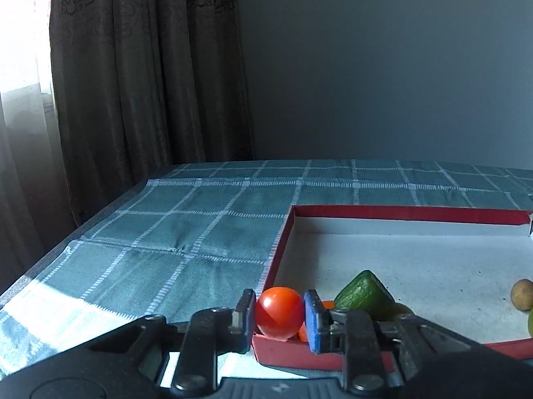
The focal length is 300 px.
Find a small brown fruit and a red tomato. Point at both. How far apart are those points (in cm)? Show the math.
Small brown fruit: pixel (526, 291), depth ≈ 19.5 cm
Red tomato: pixel (280, 306), depth ≈ 13.2 cm
Gap in the image plane ≈ 21.5 cm
Depth gap = 19.5 - 13.2 = 6.3 cm
Total distance = √(gap in the image plane² + depth gap²) = √(21.5² + 6.3²) = 22.4 cm
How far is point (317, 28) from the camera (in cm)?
100.6
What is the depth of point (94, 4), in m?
0.554
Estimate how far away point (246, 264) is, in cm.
30.7
